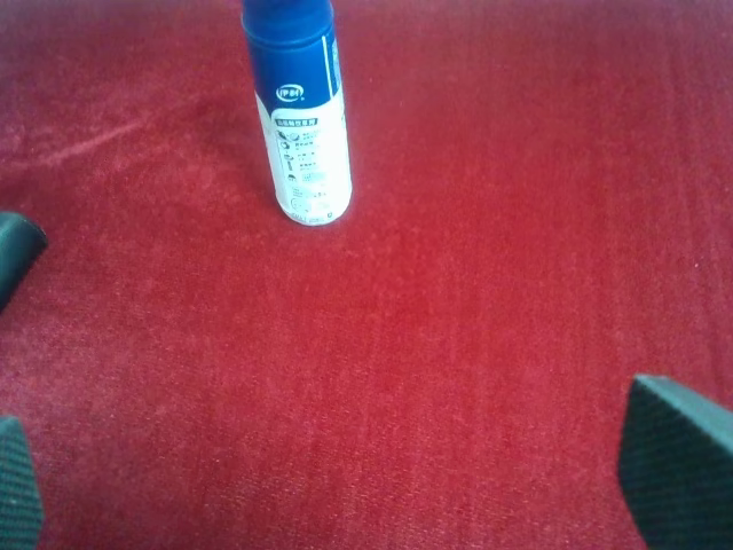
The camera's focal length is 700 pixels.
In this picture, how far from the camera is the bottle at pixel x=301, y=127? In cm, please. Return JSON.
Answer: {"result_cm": 39.2}
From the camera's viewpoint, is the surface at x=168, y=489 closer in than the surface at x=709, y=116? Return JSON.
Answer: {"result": true}
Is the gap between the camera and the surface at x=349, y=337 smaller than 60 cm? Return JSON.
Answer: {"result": true}
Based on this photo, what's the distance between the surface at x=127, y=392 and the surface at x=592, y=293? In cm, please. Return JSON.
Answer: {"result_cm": 28.3}
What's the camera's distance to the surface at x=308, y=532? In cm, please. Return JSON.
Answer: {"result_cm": 36.1}
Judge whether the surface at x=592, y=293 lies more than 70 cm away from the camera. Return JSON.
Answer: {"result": false}
